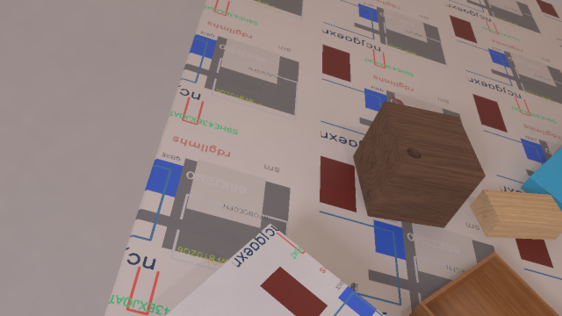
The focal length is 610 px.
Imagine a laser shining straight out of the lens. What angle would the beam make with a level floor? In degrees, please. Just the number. 40
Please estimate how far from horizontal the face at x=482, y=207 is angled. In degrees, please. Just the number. 90
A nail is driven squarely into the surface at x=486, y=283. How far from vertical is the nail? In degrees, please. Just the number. 1
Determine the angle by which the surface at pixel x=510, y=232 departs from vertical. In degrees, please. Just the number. 0
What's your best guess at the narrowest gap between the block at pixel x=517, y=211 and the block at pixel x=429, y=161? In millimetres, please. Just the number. 43
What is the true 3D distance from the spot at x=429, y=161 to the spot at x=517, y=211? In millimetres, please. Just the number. 140
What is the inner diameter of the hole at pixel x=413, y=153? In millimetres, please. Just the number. 14
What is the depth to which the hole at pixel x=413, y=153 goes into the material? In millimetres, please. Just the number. 8
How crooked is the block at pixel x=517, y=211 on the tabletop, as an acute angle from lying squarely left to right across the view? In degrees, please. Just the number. 12
